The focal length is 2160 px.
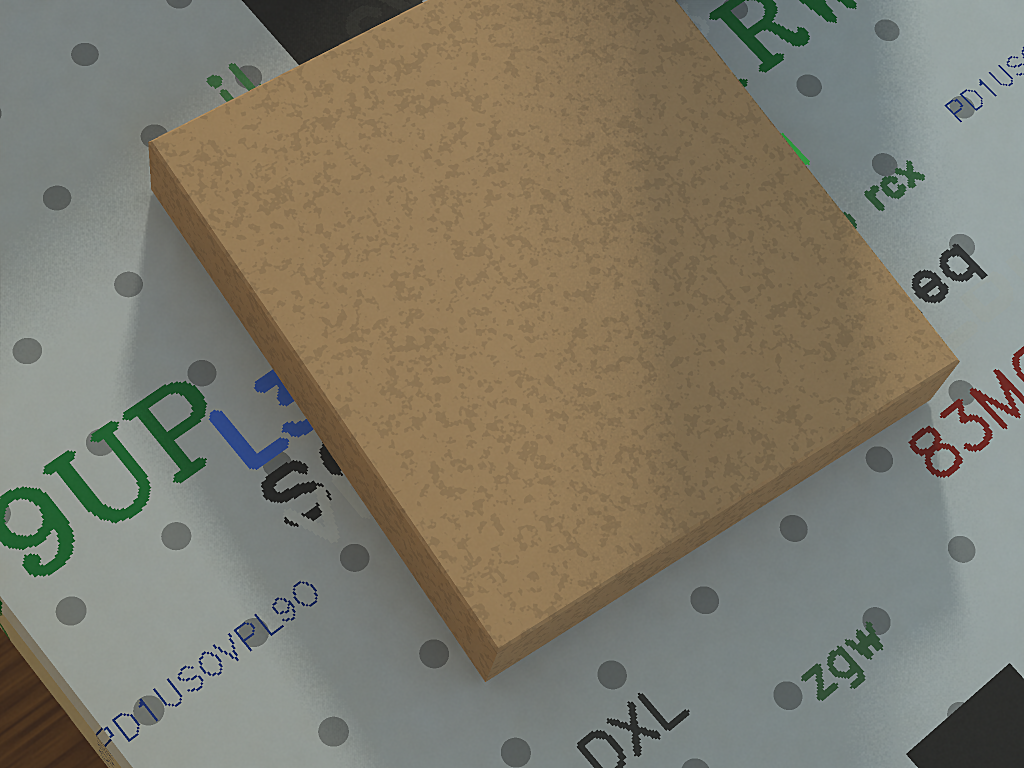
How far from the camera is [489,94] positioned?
0.604 m

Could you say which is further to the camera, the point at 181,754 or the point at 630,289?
the point at 630,289

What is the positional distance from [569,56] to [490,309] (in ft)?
0.274

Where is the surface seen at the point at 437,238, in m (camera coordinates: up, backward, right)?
(0.039, -0.584, -0.020)

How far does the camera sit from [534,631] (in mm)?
547

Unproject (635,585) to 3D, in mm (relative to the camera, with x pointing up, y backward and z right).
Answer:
(-54, -580, 33)

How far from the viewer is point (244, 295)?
580mm

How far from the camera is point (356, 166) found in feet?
1.936

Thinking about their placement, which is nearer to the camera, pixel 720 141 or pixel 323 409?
pixel 323 409

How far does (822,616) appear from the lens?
1.922ft

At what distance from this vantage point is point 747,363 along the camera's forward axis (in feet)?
1.906

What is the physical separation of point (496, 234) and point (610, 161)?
0.132 ft

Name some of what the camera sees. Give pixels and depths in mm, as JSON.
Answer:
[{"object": "box", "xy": [545, 296], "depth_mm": 581}]

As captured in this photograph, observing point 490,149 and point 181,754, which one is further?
point 490,149

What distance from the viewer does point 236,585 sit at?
56.9cm

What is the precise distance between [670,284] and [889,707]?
128mm

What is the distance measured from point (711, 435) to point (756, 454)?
13 mm

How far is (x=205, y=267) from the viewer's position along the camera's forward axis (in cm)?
60.2
